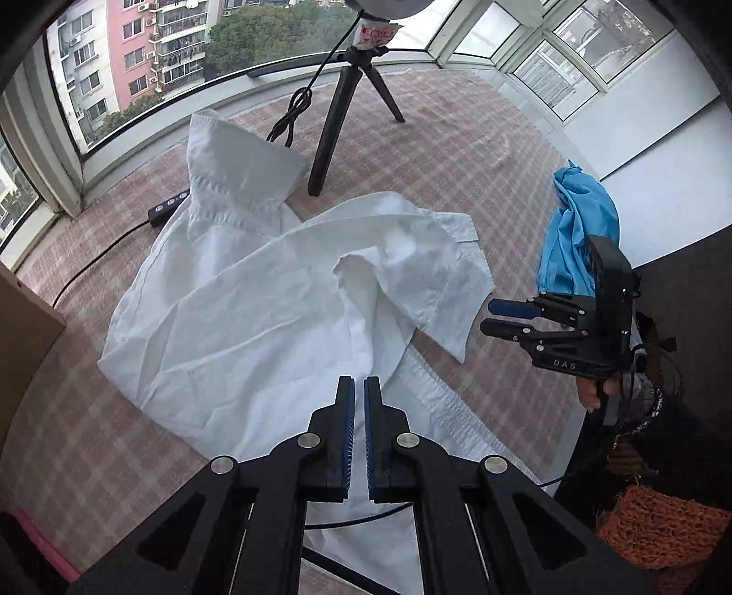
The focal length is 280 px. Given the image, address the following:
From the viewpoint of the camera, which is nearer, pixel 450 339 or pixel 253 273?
pixel 253 273

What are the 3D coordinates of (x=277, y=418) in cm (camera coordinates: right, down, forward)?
(-6.7, 8.9, 20.7)

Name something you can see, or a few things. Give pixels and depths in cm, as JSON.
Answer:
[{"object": "blue garment", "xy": [577, 238], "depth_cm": 43.9}, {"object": "white shirt", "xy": [256, 311], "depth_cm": 22.3}, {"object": "pink checked cover", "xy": [458, 151], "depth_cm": 41.1}, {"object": "black tripod", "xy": [339, 115], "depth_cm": 25.1}]

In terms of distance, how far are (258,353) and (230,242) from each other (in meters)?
0.101

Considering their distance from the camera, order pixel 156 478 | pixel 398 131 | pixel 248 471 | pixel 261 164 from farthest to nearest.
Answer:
pixel 398 131 > pixel 261 164 > pixel 156 478 > pixel 248 471

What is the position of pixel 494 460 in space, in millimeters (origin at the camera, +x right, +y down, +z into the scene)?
(38, 43, 65)

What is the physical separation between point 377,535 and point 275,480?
0.233 meters

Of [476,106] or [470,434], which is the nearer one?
[470,434]

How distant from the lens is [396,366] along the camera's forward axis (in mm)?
257

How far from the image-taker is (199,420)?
18.8 cm

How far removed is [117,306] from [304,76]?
43.5 cm

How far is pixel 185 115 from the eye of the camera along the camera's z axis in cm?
24.7

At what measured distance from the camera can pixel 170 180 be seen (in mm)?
235

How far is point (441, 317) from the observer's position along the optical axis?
11.51 inches

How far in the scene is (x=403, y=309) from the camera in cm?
26.9

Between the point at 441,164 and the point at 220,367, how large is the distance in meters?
0.397

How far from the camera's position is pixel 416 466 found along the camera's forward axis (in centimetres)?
7.0

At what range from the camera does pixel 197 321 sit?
0.662ft
